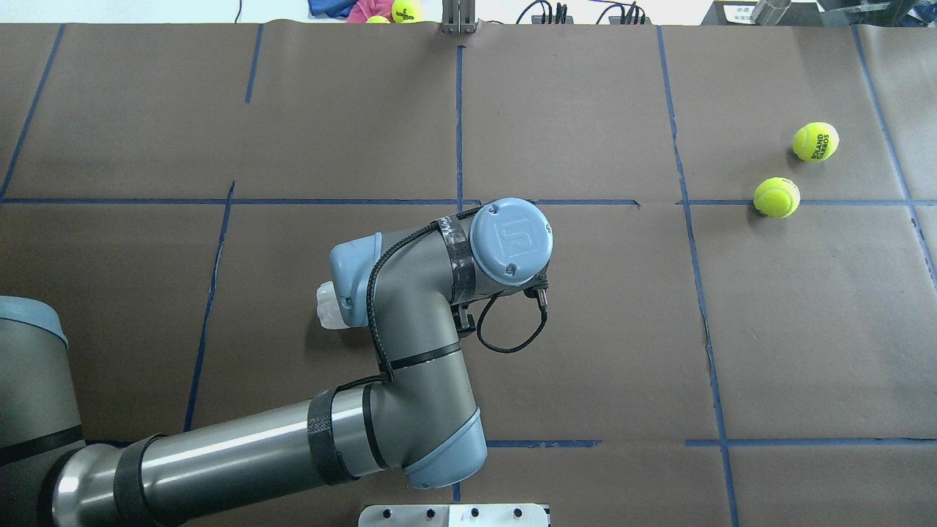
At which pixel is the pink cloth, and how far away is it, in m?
(363, 9), 1.158 m
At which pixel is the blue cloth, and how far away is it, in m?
(339, 9), 1.171 m
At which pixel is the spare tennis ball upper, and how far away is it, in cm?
(402, 11), 112.2 cm
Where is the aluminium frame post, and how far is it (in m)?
(457, 16), 0.990 m
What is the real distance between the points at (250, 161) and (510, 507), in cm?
72.7
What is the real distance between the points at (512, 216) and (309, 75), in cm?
72.1
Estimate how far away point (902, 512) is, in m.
0.730
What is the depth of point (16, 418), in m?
0.437
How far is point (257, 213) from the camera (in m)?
0.889
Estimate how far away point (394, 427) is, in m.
0.420
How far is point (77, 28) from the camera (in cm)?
103.1
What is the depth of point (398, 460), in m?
0.432
